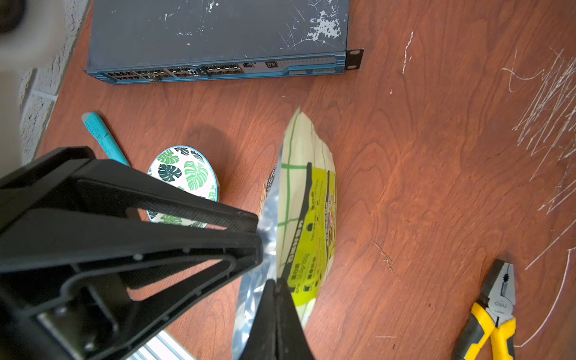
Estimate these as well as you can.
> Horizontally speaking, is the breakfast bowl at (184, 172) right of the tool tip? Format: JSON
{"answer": false}
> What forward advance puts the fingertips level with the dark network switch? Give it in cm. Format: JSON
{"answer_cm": 28.6}
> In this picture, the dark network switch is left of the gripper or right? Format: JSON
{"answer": "left"}
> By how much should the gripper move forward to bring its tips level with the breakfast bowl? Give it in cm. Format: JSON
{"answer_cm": 23.1}
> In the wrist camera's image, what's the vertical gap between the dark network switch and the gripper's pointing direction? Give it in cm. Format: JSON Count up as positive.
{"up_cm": 12.5}
